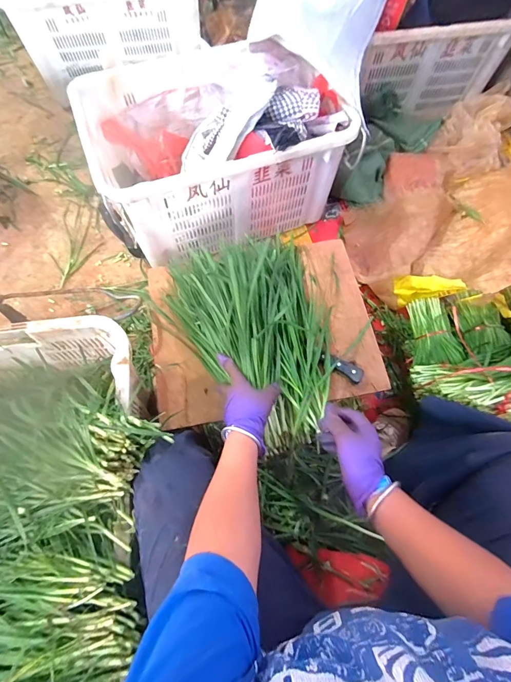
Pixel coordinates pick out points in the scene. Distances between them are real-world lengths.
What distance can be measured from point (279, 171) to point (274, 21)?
0.392 meters

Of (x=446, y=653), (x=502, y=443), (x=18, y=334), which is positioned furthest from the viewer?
(x=18, y=334)

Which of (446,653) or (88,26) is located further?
(88,26)

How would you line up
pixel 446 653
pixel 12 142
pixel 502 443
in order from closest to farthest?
pixel 446 653, pixel 502 443, pixel 12 142

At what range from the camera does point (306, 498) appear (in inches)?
25.96

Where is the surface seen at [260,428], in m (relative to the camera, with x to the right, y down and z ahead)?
(0.007, 0.127, 0.505)

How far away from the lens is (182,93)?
3.368ft

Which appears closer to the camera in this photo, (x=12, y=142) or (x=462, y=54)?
(x=462, y=54)

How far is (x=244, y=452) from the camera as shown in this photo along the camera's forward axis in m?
0.469

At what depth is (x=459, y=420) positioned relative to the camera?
2.071 ft

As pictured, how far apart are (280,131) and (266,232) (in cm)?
33.4

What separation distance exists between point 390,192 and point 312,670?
1221 mm

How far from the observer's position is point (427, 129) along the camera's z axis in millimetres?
1218

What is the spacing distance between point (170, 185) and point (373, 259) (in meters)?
0.650

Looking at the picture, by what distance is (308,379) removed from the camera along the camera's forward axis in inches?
25.13

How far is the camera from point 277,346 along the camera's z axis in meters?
0.639

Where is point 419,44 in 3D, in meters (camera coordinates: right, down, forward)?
(0.544, -0.978, 1.145)

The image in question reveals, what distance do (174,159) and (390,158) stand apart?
74.3 centimetres

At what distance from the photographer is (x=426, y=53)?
1167 millimetres

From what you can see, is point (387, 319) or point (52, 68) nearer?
point (387, 319)

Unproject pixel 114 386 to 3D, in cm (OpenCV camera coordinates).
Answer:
(-24.1, 7.8, 59.1)

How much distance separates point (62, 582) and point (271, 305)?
0.519m

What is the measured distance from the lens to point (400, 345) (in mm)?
983
